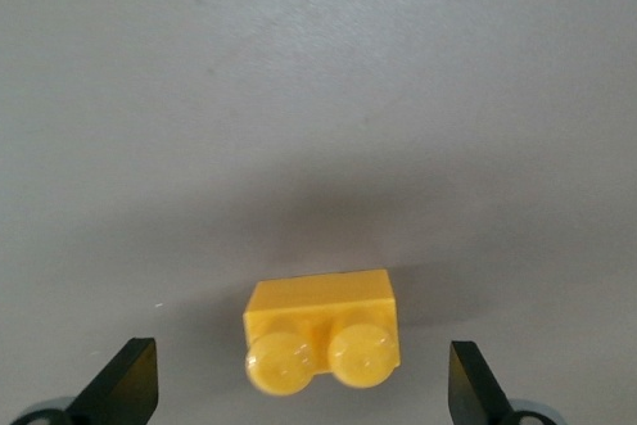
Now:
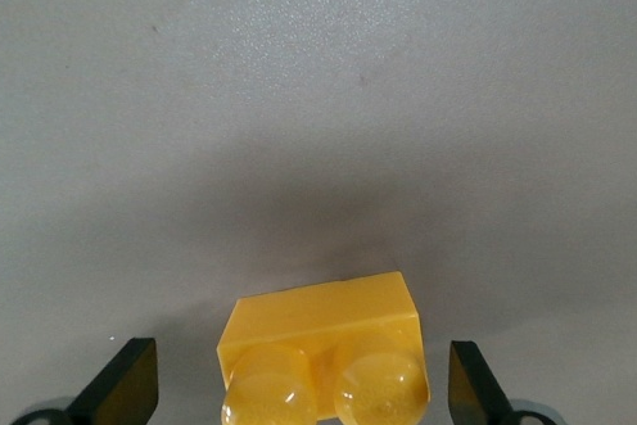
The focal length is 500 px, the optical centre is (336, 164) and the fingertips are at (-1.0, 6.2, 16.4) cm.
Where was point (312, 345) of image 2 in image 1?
[314, 317]
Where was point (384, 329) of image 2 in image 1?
[369, 309]
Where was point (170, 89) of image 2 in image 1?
[218, 117]
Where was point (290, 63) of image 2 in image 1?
[311, 104]
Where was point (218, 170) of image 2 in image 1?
[250, 182]
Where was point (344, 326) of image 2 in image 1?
[339, 305]
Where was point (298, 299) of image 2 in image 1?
[305, 284]
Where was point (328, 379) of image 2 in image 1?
[325, 342]
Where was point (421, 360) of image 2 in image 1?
[395, 333]
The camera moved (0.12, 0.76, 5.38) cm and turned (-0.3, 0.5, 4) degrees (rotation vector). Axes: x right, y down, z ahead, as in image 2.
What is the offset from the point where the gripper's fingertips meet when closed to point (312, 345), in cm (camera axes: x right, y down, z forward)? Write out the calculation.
Same point in image 1: (314, 317)
Lens distortion: small
Without the rotation = (314, 317) rotated by (0.3, -0.5, -4) degrees = (320, 316)
Disparity in y = 316 − 345 = -29 px
Pixels from centre = 316 − 164 = 152 px
Depth = (focal length × move down − pixels from centre × move ahead) ÷ disparity = (500 × 0.76 − 152 × 5.38) ÷ (-29) = (380 − 817.76) ÷ (-29) = -437.76 ÷ (-29) = 15.1 cm
Right of the camera = (x − centre x) × depth ÷ focal length = (312 − 336) × 15.1 ÷ 500 = -0.7 cm
Down from the camera = (y − centre y) × depth ÷ focal length = (345 − 164) × 15.1 ÷ 500 = 5.5 cm
From the fingertips = (right, down, depth) − fingertips = (-0.7, 5.5, 15.1) − (-1.0, 6.2, 16.4) = (0.3, -0.7, -1.3) cm
Would closing now pinch that exact spot? yes
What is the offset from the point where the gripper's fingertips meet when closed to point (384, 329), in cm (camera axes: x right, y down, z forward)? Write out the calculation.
Same point in image 1: (369, 309)
Lens distortion: small
Without the rotation = (369, 309) rotated by (0.3, -0.5, -4) degrees = (374, 304)
Disparity in y = 304 − 329 = -25 px
Pixels from centre = 304 − 164 = 140 px
Depth = (focal length × move down − pixels from centre × move ahead) ÷ disparity = (500 × 0.76 − 140 × 5.38) ÷ (-25) = (380 − 753.2) ÷ (-25) = -373.2 ÷ (-25) = 14.9 cm
Right of the camera = (x − centre x) × depth ÷ focal length = (384 − 336) × 14.9 ÷ 500 = 1.4 cm
Down from the camera = (y − centre y) × depth ÷ focal length = (329 − 164) × 14.9 ÷ 500 = 4.9 cm
From the fingertips = (right, down, depth) − fingertips = (1.4, 4.9, 14.9) − (-1.0, 6.2, 16.4) = (2.4, -1.3, -1.5) cm
Would closing now pinch that exact spot? maybe
